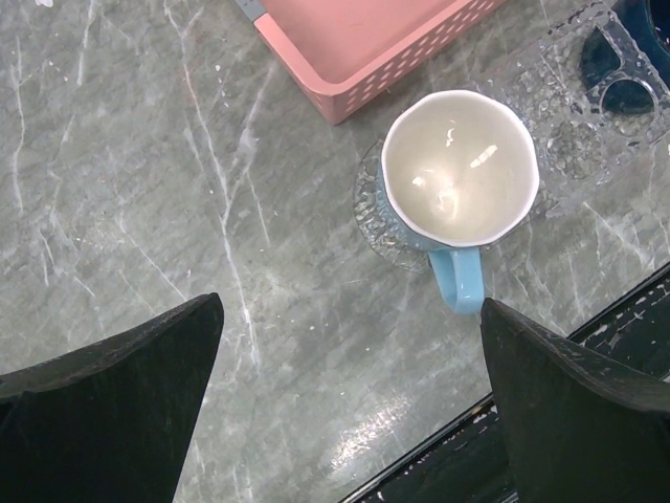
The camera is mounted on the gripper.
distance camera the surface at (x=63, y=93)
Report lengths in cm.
Roughly 35.0 centimetres from the viewpoint.
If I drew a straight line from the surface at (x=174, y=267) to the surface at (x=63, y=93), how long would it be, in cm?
I'd say 15.4 centimetres.
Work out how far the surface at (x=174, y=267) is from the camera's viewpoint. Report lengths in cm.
Estimated at 34.2 centimetres.
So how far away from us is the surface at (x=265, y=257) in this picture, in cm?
I'd estimate 34.2 centimetres.
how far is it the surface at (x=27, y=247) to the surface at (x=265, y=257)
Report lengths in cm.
I'd say 17.1 centimetres.
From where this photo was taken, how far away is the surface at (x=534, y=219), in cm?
The depth is 34.5 centimetres.
